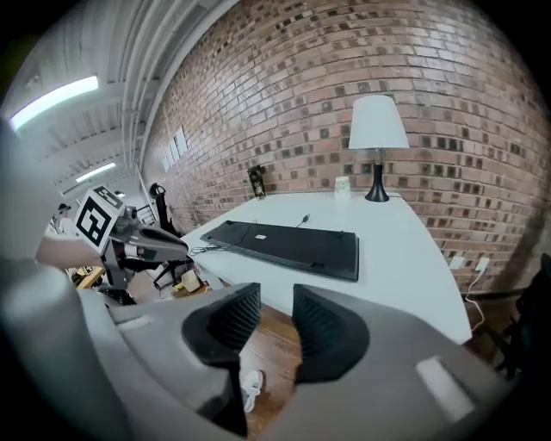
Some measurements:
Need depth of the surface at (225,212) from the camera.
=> Its depth is about 123.6 centimeters.
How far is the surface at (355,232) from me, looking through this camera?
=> 29.2 centimeters.
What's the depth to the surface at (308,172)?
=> That's 65.6 centimeters.
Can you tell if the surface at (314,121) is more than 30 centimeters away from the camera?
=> yes
